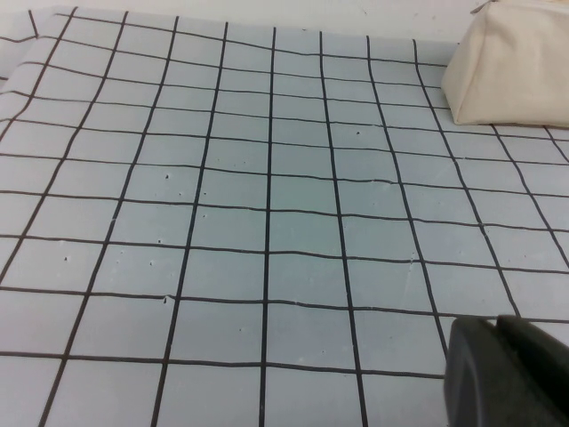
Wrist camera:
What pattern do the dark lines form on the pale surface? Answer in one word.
Grid
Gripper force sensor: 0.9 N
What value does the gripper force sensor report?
0.9 N
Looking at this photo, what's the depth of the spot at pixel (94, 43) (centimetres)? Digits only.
62.0
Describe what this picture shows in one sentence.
A pale surface marked with dark crossing lines, with a beige object at the top right and part of a dark gripper at the bottom right.
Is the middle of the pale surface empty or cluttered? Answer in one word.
Empty
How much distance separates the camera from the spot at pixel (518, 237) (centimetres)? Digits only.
46.5
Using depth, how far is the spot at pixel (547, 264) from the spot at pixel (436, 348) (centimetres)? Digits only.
14.4
